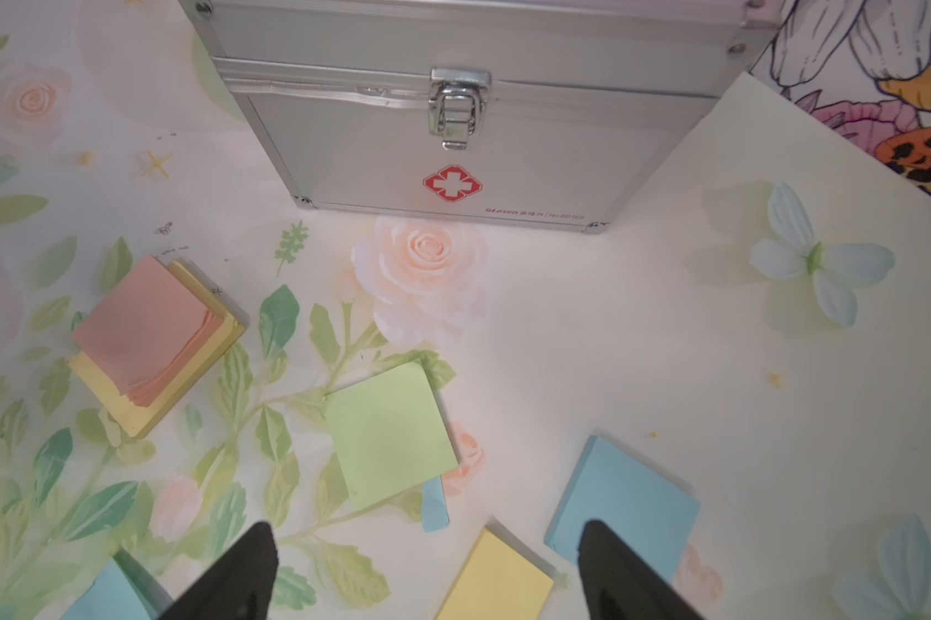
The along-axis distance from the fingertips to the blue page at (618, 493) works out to 11.8 centimetres.
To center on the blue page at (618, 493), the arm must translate right.
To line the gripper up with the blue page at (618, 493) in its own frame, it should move 13.0 centimetres to the right and 12.3 centimetres down.
